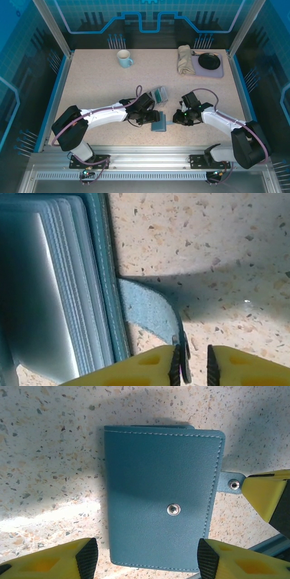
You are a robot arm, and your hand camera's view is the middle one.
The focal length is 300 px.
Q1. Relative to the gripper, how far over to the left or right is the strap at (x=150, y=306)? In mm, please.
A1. left 18 millimeters

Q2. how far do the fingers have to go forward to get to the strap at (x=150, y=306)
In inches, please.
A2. 1.4 inches

